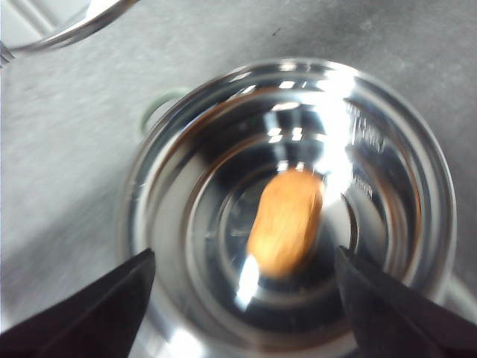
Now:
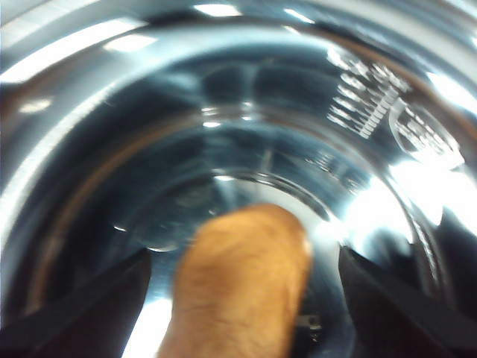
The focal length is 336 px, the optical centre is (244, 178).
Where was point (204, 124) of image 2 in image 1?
[277, 140]
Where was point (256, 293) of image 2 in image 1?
[301, 195]
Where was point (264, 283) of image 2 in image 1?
[304, 192]
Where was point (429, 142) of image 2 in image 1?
[377, 140]
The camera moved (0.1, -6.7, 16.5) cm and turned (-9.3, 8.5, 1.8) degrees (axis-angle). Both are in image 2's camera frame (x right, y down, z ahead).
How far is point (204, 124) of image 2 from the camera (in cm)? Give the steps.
In image 1: (277, 140)
Lens distortion: small
Without the rotation = (277, 140) rotated by (9.3, -8.5, -1.8) degrees = (225, 83)
Shift in y = 83 - 124 = -41 px
Pixels from centre = 83 - 178 = -95 px
Depth = (focal length * move down - pixels from centre * move ahead) / shift = (336 * (-6.7) - (-95) * 16.5) / (-41) = (-2251.2 - (-1567.5)) / (-41) = -683.7 / (-41) = 16.7 cm
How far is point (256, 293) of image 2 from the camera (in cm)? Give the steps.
In image 1: (301, 195)
Lens distortion: small
Without the rotation = (301, 195) rotated by (9.3, -8.5, -1.8) degrees = (250, 139)
Shift in y = 139 - 293 = -154 px
Pixels from centre = 139 - 178 = -39 px
Depth = (focal length * move down - pixels from centre * move ahead) / shift = (336 * (-6.7) - (-39) * 16.5) / (-154) = (-2251.2 - (-643.5)) / (-154) = -1607.7 / (-154) = 10.4 cm
